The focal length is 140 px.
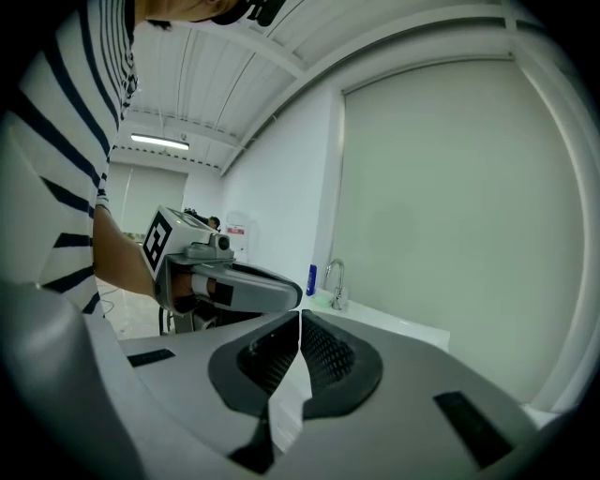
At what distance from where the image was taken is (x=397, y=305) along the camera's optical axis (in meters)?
0.606

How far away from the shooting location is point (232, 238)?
1513 millimetres

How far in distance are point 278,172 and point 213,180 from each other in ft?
10.993

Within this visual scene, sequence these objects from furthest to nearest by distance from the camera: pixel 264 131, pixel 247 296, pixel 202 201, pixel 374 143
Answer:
pixel 202 201 > pixel 264 131 > pixel 374 143 > pixel 247 296

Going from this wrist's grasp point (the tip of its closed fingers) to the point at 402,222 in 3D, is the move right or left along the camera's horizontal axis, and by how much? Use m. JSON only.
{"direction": "right", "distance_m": 0.533}

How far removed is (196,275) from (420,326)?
2.358ft

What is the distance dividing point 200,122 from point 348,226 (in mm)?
2990

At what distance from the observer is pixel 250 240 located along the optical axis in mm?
1634

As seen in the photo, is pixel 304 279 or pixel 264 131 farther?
pixel 264 131

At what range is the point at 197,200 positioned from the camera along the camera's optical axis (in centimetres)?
336.2

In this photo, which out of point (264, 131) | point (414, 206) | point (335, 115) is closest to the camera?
point (414, 206)

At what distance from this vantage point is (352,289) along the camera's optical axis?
808mm

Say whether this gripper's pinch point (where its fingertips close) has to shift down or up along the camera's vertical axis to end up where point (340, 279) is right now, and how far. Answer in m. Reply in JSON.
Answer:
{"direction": "down", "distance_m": 0.138}

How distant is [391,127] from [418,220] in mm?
629

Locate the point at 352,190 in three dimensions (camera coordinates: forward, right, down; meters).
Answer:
(0.879, 0.340, -0.324)

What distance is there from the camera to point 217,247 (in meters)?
0.167

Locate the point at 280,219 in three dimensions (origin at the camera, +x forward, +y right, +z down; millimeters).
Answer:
(1194, -169, -171)

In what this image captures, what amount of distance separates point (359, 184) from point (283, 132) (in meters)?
1.162

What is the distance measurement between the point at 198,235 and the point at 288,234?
3.095ft

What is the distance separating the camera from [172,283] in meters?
0.117

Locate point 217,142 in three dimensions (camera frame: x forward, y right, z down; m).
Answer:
(2.115, -1.562, -1.833)

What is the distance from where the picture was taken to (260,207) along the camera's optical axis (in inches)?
60.57

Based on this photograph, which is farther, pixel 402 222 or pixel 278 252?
pixel 278 252

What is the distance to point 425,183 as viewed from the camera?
1.810 feet

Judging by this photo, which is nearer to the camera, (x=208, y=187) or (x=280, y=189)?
(x=280, y=189)

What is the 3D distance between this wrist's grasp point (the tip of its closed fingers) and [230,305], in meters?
0.058

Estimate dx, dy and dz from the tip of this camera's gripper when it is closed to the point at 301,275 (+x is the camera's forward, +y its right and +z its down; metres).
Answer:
(0.831, 0.013, 0.186)
